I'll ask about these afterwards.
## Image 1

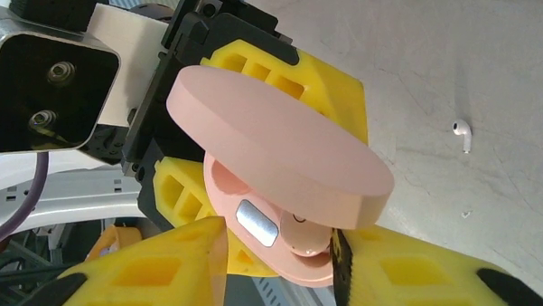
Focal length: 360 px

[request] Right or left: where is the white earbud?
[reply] right
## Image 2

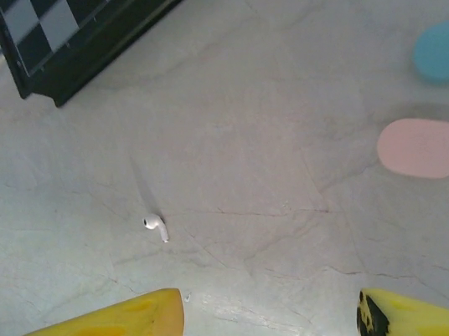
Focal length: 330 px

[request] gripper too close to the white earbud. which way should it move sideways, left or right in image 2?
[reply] right
